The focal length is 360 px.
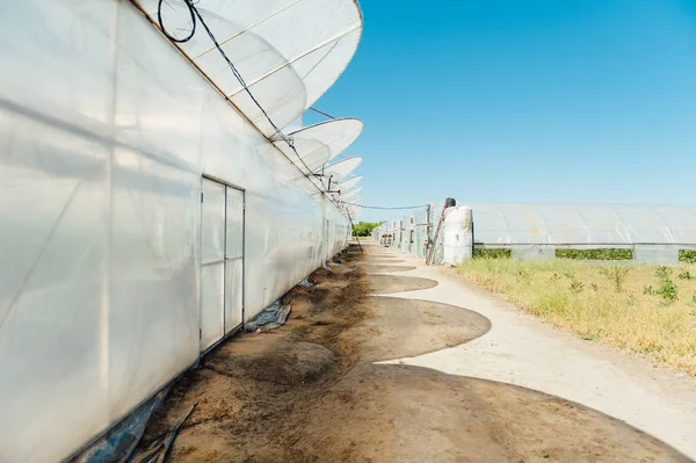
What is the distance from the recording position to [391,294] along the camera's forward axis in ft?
31.4

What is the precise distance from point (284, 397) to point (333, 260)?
17.2m

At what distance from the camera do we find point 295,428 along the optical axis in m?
3.06

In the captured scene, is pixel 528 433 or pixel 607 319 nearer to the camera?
pixel 528 433

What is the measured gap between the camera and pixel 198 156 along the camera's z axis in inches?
158

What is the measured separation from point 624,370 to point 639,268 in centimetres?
1194

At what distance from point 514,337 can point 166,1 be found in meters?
5.96

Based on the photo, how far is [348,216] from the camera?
32.4 m

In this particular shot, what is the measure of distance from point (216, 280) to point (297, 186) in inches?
233

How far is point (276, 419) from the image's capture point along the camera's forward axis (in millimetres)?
3248

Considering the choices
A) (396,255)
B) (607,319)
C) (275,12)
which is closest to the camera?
(275,12)

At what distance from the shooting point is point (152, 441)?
8.91ft

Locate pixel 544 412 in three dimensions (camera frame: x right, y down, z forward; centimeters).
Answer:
(173, 159, 320)

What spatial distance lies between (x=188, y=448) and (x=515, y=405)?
2795mm

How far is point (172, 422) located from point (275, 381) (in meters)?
1.18

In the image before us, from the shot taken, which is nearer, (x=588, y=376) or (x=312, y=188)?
(x=588, y=376)

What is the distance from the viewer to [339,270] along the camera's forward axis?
53.3 ft

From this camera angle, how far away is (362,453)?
2590 mm

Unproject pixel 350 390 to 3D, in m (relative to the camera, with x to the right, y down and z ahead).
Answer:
(0.03, 1.60, 3.64)

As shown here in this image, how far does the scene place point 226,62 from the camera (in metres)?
4.18

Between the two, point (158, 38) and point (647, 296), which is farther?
point (647, 296)

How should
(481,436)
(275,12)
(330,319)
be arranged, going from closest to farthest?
1. (481,436)
2. (275,12)
3. (330,319)

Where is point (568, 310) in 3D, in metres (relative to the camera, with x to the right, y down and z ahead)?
(3.91, 1.39, 6.41)
